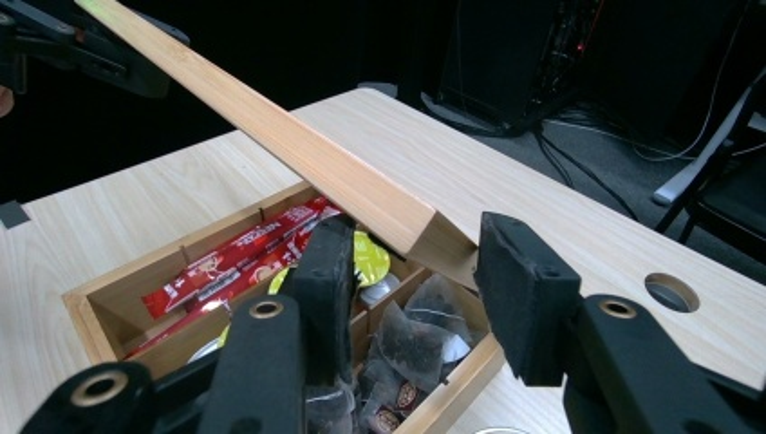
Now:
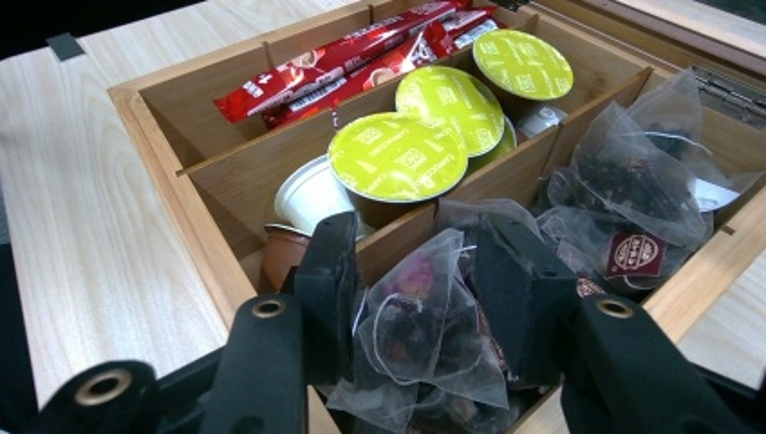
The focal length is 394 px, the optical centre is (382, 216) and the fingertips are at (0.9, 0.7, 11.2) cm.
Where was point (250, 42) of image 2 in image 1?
[170, 246]
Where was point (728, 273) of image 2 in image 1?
[436, 412]
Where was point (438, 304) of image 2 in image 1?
out of view
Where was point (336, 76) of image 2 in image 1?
[232, 272]
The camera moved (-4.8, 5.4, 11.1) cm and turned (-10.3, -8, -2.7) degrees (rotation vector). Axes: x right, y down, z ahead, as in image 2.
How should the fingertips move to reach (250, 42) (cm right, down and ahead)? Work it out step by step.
Same point in image 1: (170, 246)
Lens distortion: small
Corrected for the turn = (170, 246) rotated by (10.3, 8, 2.7) degrees = (236, 167)
Shift in y = 167 - 42 = 125 px
Pixels from centre = 167 - 216 = -49 px
Depth = (focal length · move down - pixels from centre · move ahead) / shift = (394 · 5.4 - (-49) · 11.1) / 125 = (2127.6 - (-543.9)) / 125 = 2671.5 / 125 = 21.4 cm
Right of the camera = (x - centre x) · depth / focal length = (250 - 382) · 21.4 / 394 = -7.2 cm
Down from the camera = (y - centre y) · depth / focal length = (42 - 216) · 21.4 / 394 = -9.5 cm
From the fingertips = (right, down, depth) - fingertips = (-7.2, -9.5, 21.4) - (0.9, 0.7, 11.2) = (-8.1, -10.2, 10.2) cm
Would closing now pinch that exact spot? no
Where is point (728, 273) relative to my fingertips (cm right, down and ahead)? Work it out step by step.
Same point in image 1: (436, 412)
Lens distortion: small
Corrected for the turn = (436, 412) rotated by (10.3, 8, 2.7) degrees = (480, 337)
Shift in x = 480 - 728 = -248 px
Pixels from centre = 480 - 382 = 98 px
Depth = (focal length · move right - pixels from centre · move ahead) / shift = (394 · (-4.8) - 98 · 11.1) / (-248) = (-1891.2 - 1087.8) / (-248) = -2979 / (-248) = 12.0 cm
Right of the camera ≈ 10.7 cm
Down from the camera ≈ 1.8 cm
From the fingertips = (right, down, depth) - fingertips = (10.7, 1.8, 12.0) - (0.9, 0.7, 11.2) = (9.8, 1.1, 0.8) cm
Would closing now pinch that exact spot? no
